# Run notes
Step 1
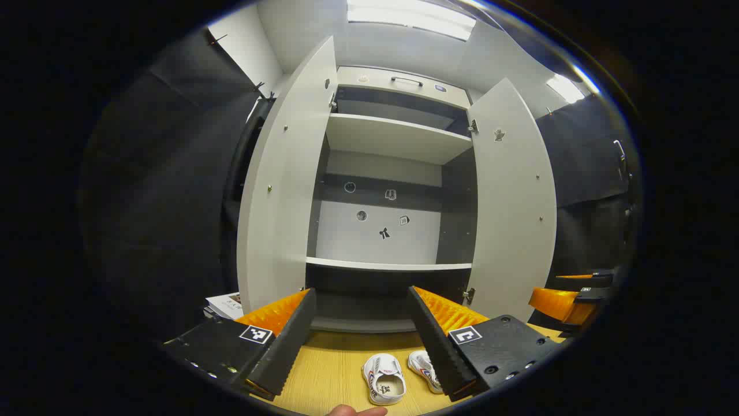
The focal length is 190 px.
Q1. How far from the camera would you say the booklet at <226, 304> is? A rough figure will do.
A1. around 43 cm

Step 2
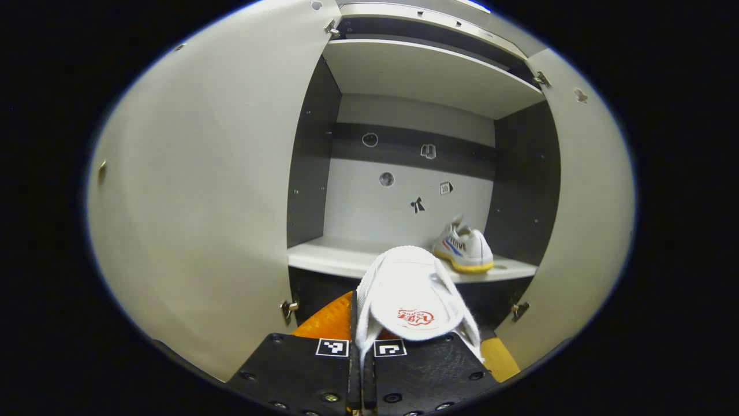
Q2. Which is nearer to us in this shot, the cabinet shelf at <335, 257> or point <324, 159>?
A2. the cabinet shelf at <335, 257>

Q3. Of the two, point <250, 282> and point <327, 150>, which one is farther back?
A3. point <327, 150>

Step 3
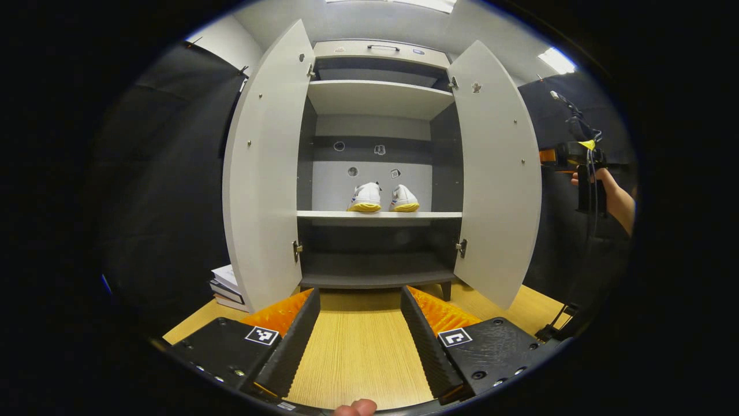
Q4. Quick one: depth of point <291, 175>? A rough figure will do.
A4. around 40 cm

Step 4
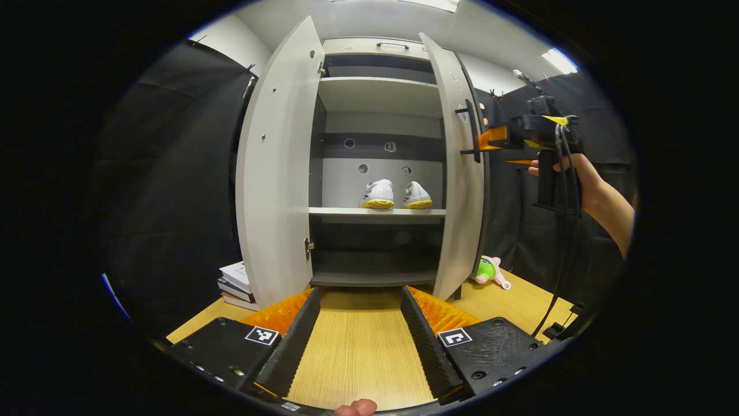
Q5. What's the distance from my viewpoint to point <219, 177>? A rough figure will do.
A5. around 64 cm

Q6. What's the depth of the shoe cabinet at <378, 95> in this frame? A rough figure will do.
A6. around 50 cm

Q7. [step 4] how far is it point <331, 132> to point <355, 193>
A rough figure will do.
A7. around 29 cm

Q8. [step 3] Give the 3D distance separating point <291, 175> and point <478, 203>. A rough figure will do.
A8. around 46 cm

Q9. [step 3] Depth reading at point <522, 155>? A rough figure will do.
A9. around 24 cm

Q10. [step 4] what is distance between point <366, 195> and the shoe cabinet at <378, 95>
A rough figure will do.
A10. around 39 cm

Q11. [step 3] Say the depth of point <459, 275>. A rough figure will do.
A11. around 48 cm

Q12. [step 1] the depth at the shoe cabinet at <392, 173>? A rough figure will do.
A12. around 66 cm

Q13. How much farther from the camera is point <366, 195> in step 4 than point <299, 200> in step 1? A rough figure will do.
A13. 13 cm

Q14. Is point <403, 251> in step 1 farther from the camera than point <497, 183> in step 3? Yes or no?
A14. yes

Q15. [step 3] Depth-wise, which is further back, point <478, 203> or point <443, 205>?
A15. point <443, 205>

